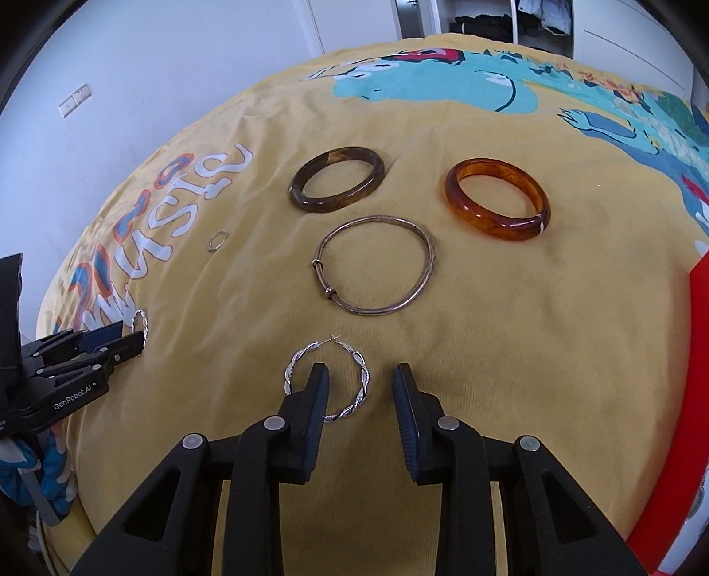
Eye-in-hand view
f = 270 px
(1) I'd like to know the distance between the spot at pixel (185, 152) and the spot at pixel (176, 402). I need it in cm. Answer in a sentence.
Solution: The 3D distance between the spot at pixel (185, 152) and the spot at pixel (176, 402) comes to 42.8 centimetres.
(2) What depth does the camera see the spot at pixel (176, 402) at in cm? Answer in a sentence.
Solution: The distance between the lens and the spot at pixel (176, 402) is 12.1 centimetres.
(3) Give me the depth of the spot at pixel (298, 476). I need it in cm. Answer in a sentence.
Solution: In this image, the depth of the spot at pixel (298, 476) is roughly 6.2 centimetres.
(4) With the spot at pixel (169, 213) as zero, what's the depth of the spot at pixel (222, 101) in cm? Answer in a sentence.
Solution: How much farther the spot at pixel (222, 101) is than the spot at pixel (169, 213) from the camera: 94.7 centimetres.
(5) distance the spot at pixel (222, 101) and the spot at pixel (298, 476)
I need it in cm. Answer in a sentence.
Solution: Measured point to point, the spot at pixel (222, 101) and the spot at pixel (298, 476) are 188.8 centimetres apart.
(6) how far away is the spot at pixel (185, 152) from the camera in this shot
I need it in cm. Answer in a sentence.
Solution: The distance from the camera to the spot at pixel (185, 152) is 34.2 centimetres.
